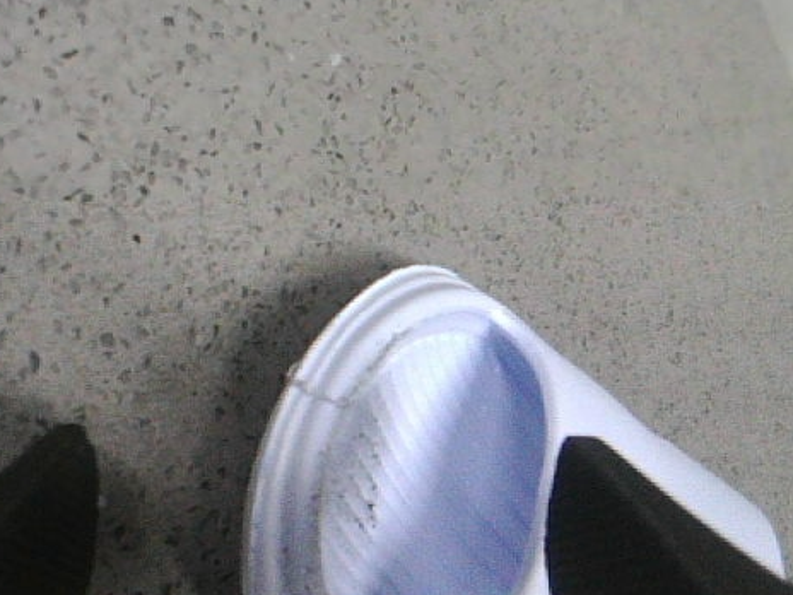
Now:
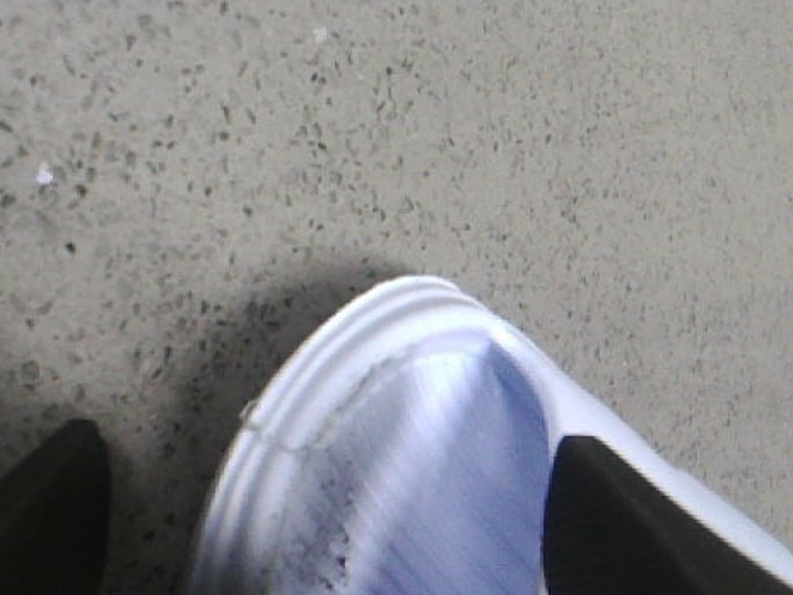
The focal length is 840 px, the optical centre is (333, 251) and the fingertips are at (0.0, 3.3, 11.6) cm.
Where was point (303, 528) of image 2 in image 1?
[340, 471]
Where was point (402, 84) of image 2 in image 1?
[405, 102]
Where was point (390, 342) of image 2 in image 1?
[408, 316]
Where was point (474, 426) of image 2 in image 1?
[477, 397]
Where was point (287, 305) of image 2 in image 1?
[313, 292]
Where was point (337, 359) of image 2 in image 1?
[365, 329]
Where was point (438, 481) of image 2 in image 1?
[449, 440]
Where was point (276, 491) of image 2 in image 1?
[321, 433]
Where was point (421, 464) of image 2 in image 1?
[433, 427]
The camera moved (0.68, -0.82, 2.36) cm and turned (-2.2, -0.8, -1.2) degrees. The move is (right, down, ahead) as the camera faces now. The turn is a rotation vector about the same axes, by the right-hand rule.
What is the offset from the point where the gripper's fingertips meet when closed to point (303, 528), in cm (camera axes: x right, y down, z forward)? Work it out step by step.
In image 1: (340, 471)
Lens distortion: small
With the camera's turn undone = (340, 471) rotated by (2.2, 0.8, 1.2) degrees = (347, 437)
Disparity in y = 437 − 528 = -91 px
Pixels from centre = 437 − 251 = 186 px
Depth = (focal length × move down − pixels from centre × move ahead) ÷ disparity = (840 × (-0.82) − 186 × 2.36) ÷ (-91) = (-688.8 − 438.96) ÷ (-91) = -1127.76 ÷ (-91) = 12.4 cm
Right of the camera = (x − centre x) × depth ÷ focal length = (303 − 333) × 12.4 ÷ 840 = -0.4 cm
Down from the camera = (y − centre y) × depth ÷ focal length = (528 − 251) × 12.4 ÷ 840 = 4.1 cm
Offset = (right, down, depth) − fingertips = (-0.4, 4.1, 12.4) − (0.0, 3.3, 11.6) = (-0.4, 0.8, 0.8) cm
Would the fingertips close on that exact spot? maybe
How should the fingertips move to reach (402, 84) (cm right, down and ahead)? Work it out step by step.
In image 1: (405, 102)
Lens distortion: small
With the camera's turn undone = (405, 102) rotated by (2.2, 0.8, 1.2) degrees = (421, 70)
Disparity in x = 421 − 402 = 19 px
Pixels from centre = 421 − 333 = 88 px
Depth = (focal length × move right − pixels from centre × move ahead) ÷ disparity = (840 × 0.68 − 88 × 2.36) ÷ 19 = (571.2 − 207.68) ÷ 19 = 363.52 ÷ 19 = 19.1 cm
Right of the camera = (x − centre x) × depth ÷ focal length = (402 − 333) × 19.1 ÷ 840 = 1.6 cm
Down from the camera = (y − centre y) × depth ÷ focal length = (84 − 251) × 19.1 ÷ 840 = -3.8 cm
Offset = (right, down, depth) − fingertips = (1.6, -3.8, 19.1) − (0.0, 3.3, 11.6) = (1.6, -7.1, 7.5) cm
Would the fingertips close on that exact spot? no
